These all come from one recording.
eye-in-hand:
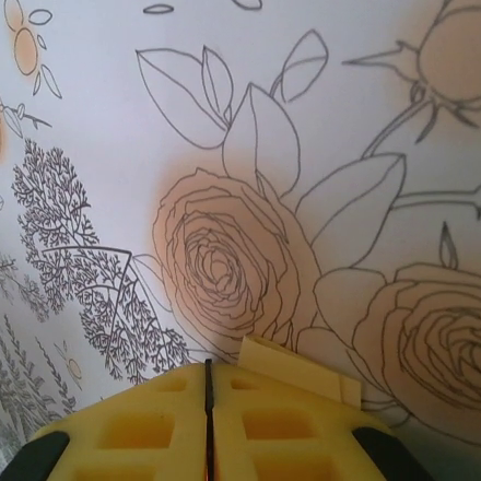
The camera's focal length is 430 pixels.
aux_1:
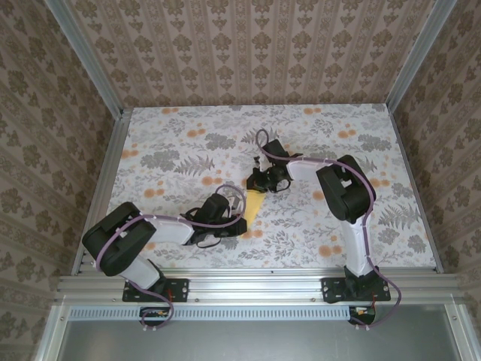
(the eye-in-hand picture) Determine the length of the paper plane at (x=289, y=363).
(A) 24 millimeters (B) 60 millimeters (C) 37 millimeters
(A)
